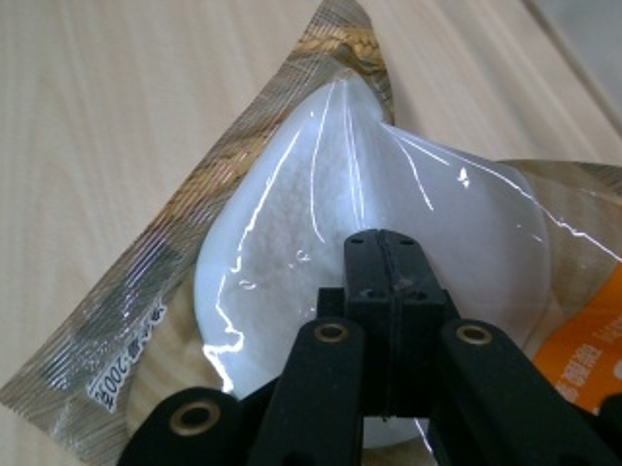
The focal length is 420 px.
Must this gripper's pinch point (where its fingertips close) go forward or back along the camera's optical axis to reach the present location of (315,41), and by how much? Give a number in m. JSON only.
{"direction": "forward", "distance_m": 0.044}

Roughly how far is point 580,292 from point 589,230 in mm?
17

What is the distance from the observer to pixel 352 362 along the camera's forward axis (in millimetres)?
61

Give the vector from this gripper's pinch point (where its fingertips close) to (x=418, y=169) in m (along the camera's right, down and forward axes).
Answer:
(0.014, -0.024, 0.001)

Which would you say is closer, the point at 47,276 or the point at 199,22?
the point at 47,276

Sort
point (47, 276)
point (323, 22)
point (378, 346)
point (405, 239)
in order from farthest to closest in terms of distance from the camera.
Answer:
point (323, 22) > point (47, 276) > point (405, 239) > point (378, 346)

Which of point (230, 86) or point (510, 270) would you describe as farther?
point (230, 86)

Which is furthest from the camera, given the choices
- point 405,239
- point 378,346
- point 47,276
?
point 47,276

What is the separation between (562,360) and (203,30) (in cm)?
16.8

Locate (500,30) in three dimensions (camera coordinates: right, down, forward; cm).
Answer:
(7.2, -7.7, 15.5)

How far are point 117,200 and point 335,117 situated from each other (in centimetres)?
8.0

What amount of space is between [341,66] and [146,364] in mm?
107

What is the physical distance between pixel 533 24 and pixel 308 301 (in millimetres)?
139

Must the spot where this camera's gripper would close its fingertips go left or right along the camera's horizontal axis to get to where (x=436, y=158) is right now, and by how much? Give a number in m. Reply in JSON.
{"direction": "right", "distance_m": 0.019}

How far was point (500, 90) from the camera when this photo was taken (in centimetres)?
14.6

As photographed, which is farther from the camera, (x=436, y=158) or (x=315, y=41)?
(x=315, y=41)

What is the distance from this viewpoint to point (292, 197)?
0.382 feet

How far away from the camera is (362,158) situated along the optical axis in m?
0.112

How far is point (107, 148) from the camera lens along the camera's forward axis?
0.154 meters

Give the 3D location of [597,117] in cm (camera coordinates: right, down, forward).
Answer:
(9.8, -4.0, 13.8)

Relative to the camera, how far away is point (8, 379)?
12.9 centimetres

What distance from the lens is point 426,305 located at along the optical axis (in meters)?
0.072

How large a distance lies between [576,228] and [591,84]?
0.070m

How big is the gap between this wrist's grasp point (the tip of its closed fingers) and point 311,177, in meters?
0.027

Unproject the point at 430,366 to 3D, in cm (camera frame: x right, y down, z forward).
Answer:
(2.1, 2.3, 7.3)

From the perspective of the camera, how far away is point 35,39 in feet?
0.582

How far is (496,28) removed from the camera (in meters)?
0.156
